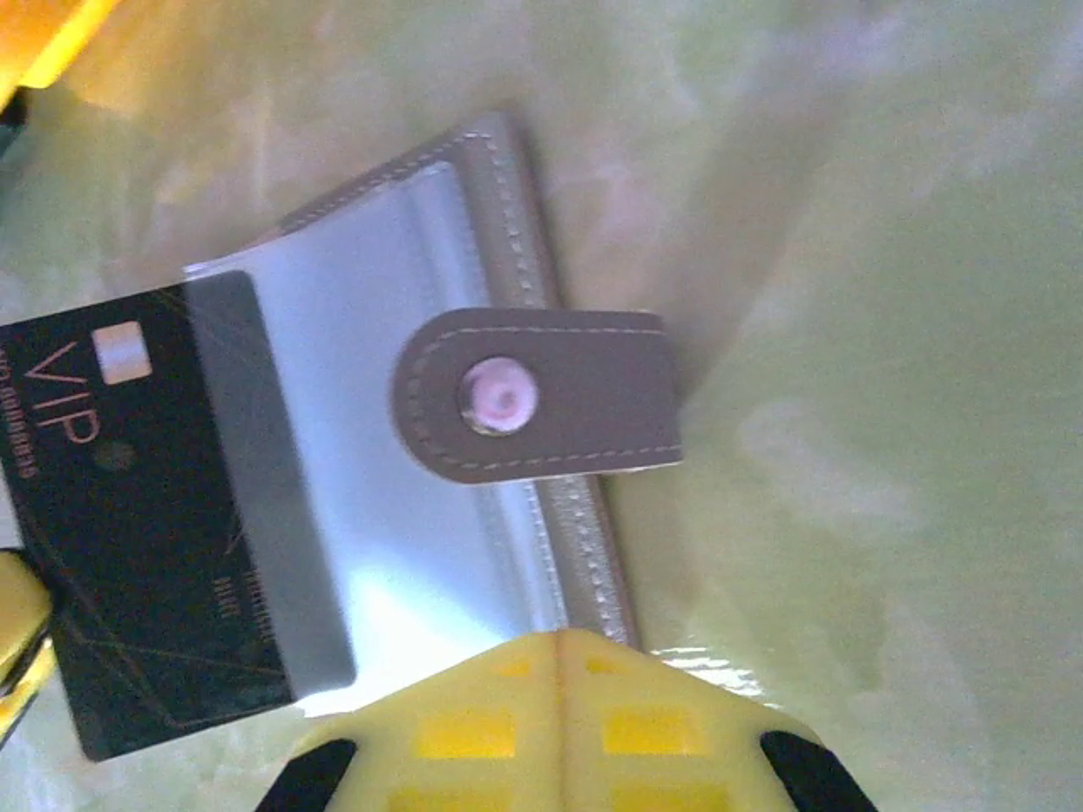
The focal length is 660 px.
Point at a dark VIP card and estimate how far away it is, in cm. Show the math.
Location: (110, 447)
Edge pixels: (109, 301), (211, 725)
Apparent size = √((211 − 109)² + (725 − 301)²) = 436 px
Real size ≈ 8.6 cm
Distance = focal length × real size ÷ apparent size = 660 × 8.6 ÷ 436 = 13.0 cm
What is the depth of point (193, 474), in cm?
13.0
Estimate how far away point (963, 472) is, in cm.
8.3
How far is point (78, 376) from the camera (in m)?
0.127
